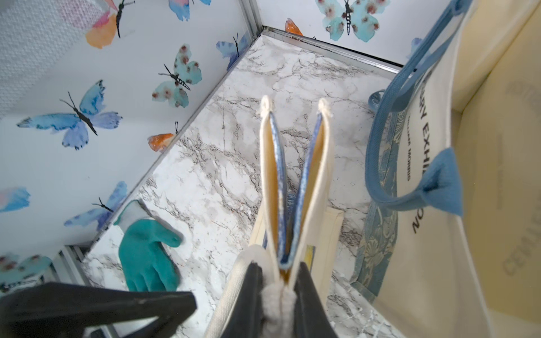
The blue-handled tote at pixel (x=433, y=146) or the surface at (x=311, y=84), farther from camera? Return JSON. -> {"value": "surface at (x=311, y=84)"}
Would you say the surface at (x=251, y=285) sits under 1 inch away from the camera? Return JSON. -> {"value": false}
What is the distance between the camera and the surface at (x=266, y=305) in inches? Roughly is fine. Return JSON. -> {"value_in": 3}
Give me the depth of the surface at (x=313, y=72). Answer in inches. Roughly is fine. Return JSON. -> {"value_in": 18}
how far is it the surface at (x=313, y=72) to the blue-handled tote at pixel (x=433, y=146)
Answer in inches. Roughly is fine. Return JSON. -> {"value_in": 14}
